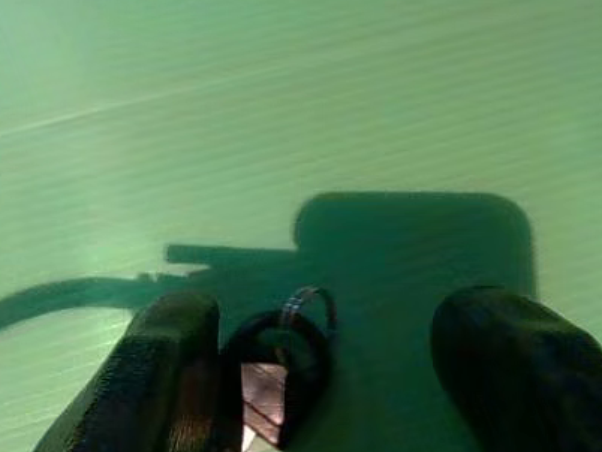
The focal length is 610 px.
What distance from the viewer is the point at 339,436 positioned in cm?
10.1

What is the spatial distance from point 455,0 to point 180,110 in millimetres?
63

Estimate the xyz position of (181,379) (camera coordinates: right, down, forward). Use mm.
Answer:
(-15, 19, 75)

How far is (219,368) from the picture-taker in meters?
0.103

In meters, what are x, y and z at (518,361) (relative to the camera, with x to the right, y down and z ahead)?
(0.028, 0.017, 0.076)

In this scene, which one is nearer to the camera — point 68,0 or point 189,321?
point 189,321

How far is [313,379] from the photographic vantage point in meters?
0.102

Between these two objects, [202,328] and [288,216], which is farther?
[288,216]

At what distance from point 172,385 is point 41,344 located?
0.156 feet

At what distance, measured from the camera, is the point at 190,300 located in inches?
4.13

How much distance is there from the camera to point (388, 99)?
0.407 feet

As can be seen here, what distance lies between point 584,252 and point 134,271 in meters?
0.085

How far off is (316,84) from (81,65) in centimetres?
4.9

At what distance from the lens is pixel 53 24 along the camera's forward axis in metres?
0.131

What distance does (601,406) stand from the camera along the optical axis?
6.4 cm

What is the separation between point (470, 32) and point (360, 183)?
4.1 centimetres

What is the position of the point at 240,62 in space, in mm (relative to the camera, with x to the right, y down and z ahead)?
(-13, -34, 127)

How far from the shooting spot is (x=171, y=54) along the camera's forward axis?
128 millimetres

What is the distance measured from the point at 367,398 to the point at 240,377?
0.88 inches

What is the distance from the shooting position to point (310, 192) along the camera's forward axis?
11.9 cm
